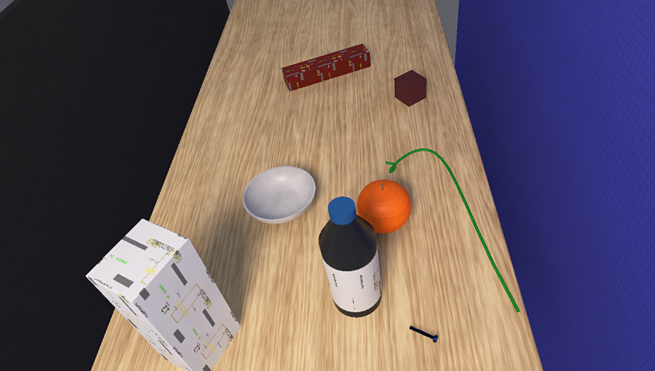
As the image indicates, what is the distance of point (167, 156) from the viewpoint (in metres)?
1.37

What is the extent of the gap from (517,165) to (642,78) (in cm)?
66.2

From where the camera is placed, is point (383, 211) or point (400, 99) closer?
point (383, 211)

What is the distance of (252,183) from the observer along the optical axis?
2.521 ft

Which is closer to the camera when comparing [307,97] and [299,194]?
[299,194]

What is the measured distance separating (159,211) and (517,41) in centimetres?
100.8

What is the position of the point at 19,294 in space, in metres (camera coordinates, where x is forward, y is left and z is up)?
(0.787, 0.532, -0.189)

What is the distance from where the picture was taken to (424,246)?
668mm

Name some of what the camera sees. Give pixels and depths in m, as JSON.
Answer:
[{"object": "bowl", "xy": [279, 195], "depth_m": 0.776}, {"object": "block", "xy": [410, 87], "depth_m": 0.870}, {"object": "box", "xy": [326, 67], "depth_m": 0.983}]

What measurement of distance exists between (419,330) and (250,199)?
0.34 m

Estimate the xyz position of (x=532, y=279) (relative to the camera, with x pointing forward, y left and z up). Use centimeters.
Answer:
(124.6, -56.1, -25.7)

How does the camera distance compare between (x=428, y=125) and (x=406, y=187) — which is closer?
(x=406, y=187)

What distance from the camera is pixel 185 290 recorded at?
0.49 metres

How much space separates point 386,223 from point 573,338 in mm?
629

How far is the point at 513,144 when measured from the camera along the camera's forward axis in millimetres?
1336

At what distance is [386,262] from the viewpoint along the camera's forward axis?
2.160 feet

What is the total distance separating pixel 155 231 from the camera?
19.23 inches

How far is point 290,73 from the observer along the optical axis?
974 mm
